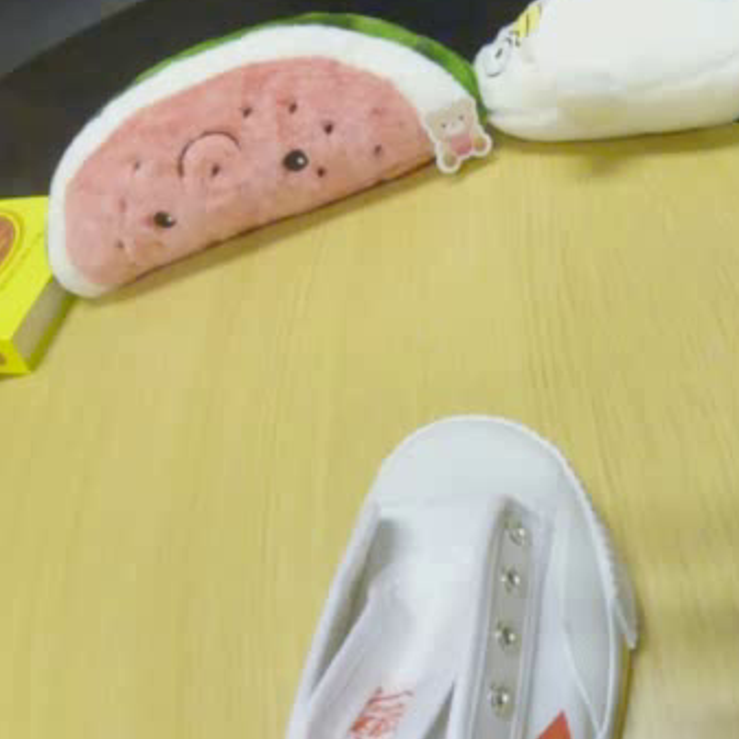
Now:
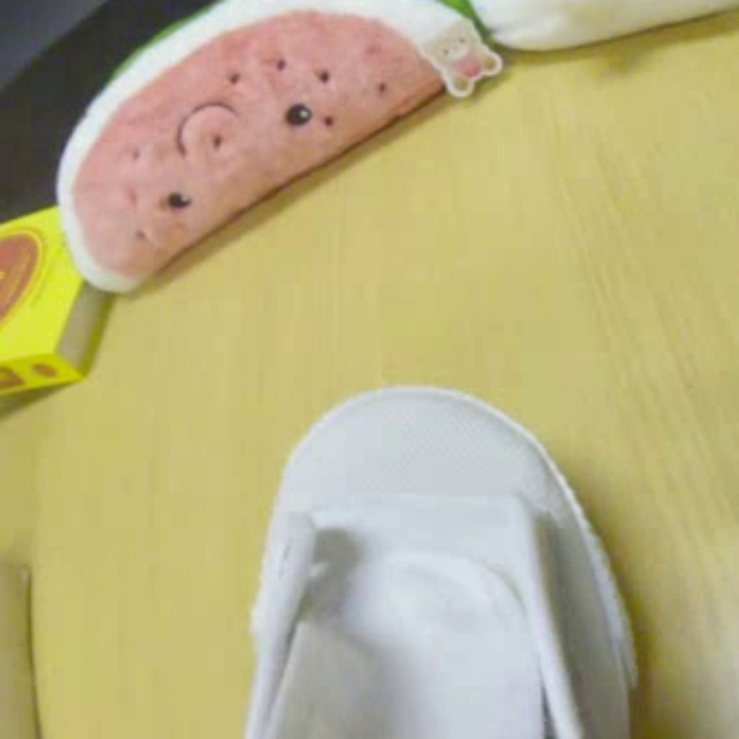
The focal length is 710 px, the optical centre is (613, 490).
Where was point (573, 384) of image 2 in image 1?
hidden
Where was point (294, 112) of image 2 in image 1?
[292, 158]
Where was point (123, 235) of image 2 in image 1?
[103, 242]
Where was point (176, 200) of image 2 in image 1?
[162, 219]
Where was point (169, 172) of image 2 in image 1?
[163, 190]
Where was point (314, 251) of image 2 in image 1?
[278, 297]
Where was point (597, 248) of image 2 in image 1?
[544, 344]
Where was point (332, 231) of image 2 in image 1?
[298, 281]
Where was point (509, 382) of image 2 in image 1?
hidden
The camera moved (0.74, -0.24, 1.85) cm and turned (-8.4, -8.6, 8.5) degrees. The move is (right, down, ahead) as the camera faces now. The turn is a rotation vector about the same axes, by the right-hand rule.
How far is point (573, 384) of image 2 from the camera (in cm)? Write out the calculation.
In image 1: hidden, so can't triangulate
Depth by eye ≈ 25.2 cm
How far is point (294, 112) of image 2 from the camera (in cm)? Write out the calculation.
In image 1: (292, 158)
Lens distortion: too large to triangulate
Depth by eye ≈ 30.7 cm
